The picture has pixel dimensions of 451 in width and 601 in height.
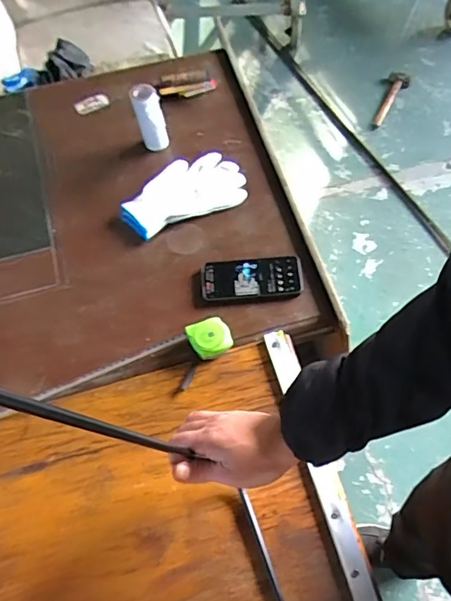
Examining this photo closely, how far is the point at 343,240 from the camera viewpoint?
1.795m

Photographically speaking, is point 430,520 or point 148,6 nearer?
point 430,520

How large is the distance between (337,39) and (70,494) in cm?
260.0

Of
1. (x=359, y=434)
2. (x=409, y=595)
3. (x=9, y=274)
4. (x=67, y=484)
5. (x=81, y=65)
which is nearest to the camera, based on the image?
(x=359, y=434)

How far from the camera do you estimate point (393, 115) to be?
6.876 feet

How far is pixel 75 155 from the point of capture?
1018 mm

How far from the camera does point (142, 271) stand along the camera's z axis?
842mm

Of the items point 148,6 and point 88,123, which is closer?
point 88,123

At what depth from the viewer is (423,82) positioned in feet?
7.208

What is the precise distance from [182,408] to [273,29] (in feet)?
7.713

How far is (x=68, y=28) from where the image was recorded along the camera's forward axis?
187.7 centimetres

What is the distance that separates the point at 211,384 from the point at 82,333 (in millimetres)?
217

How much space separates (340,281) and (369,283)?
0.338 feet

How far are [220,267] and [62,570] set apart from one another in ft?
1.633

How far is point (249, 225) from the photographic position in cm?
86.1

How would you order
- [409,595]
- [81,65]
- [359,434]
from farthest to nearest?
[81,65], [409,595], [359,434]

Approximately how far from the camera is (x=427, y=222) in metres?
1.787

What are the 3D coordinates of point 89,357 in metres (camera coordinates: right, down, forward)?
(-0.202, 0.093, 0.748)

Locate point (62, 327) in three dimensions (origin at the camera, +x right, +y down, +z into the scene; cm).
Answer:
(-24.9, 5.1, 78.5)

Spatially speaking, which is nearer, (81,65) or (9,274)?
(9,274)

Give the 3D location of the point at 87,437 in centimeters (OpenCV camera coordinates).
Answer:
(-19.6, 20.2, 69.0)

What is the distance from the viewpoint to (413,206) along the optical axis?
1857 mm

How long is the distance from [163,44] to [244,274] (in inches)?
56.59
